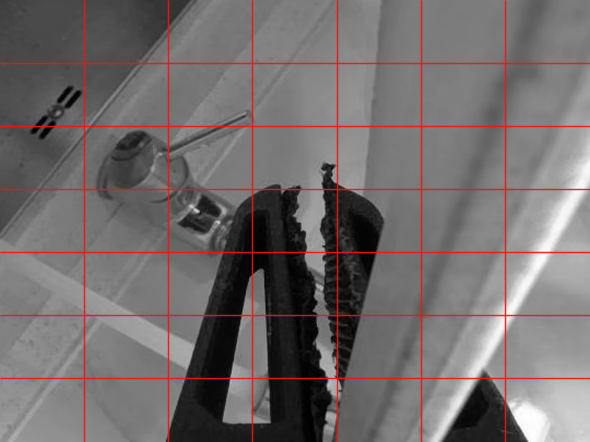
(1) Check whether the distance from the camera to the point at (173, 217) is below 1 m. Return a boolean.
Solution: true
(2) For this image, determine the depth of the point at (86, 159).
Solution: approximately 0.532 m
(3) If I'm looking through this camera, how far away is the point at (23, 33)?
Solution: approximately 0.563 m
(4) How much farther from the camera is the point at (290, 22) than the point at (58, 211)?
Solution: approximately 0.165 m
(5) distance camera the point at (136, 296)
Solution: approximately 0.597 m
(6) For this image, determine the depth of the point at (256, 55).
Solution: approximately 0.680 m
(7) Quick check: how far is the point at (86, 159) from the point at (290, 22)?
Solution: approximately 0.271 m
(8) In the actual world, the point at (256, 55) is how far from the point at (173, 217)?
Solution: approximately 0.211 m
